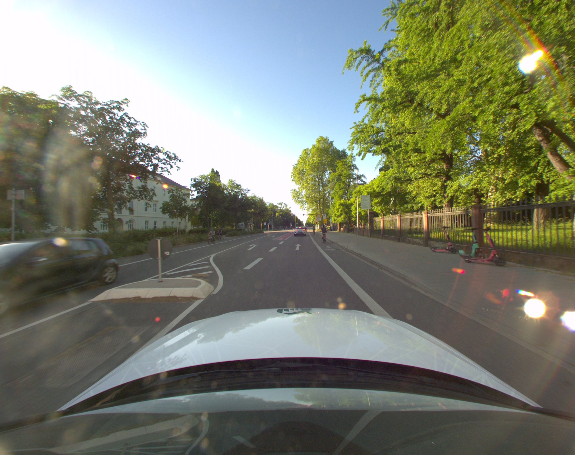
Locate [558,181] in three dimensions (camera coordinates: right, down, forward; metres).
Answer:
(9.79, -1.61, 7.88)

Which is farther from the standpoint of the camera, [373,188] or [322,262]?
[373,188]

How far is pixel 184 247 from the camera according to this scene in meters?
20.1

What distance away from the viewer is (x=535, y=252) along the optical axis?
649 cm

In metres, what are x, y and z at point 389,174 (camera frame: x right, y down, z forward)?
(7.68, -3.99, 16.81)

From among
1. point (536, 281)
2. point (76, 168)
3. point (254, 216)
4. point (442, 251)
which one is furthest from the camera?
point (254, 216)

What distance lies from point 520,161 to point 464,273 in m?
11.5

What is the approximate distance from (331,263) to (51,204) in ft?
70.9

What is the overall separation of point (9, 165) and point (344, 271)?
78.8ft

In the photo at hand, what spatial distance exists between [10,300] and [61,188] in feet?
61.2

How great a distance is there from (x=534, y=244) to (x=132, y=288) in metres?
11.6

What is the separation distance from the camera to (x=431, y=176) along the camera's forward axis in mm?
16014

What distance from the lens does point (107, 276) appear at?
6233mm

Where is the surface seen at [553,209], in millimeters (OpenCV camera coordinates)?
(7212, -443, 5914)

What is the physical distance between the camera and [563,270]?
5707 millimetres

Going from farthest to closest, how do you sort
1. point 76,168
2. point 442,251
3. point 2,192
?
point 2,192 → point 76,168 → point 442,251

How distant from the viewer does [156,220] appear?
50.0m

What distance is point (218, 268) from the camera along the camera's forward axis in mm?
8063

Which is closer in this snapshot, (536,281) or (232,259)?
(536,281)

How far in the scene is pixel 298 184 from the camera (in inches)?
2696

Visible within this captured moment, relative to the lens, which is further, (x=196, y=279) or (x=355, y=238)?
(x=355, y=238)

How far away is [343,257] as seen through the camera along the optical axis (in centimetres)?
1094

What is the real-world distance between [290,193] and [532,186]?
6147 centimetres
